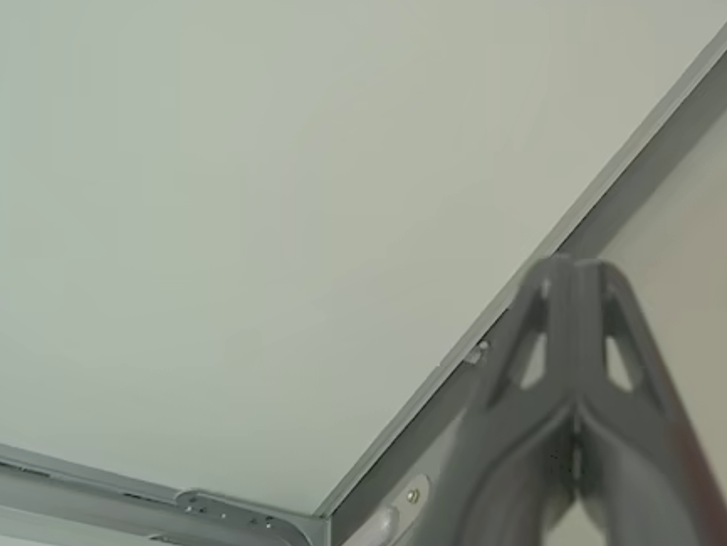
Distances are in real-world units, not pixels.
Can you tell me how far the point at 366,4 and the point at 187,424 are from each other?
21.23 inches

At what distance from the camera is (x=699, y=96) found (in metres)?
0.852

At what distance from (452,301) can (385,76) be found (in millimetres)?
275

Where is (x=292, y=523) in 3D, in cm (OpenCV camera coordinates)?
(-8.9, 32.9, 113.9)

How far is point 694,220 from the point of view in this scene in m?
0.785

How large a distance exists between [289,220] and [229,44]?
0.601 ft

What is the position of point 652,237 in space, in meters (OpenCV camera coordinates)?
(0.301, -0.040, 0.833)

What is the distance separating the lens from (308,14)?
716mm

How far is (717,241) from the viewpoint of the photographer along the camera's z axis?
0.740m

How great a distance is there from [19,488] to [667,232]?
2.473 feet

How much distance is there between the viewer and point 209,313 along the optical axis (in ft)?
2.993

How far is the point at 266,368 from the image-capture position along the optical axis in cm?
96.7

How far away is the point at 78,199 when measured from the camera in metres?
0.821

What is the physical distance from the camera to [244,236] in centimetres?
85.3

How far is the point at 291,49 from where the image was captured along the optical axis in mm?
735

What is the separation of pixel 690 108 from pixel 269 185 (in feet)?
1.489

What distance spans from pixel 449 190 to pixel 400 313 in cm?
16.5

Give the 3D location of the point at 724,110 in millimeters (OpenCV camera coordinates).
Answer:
(370, -172, 805)
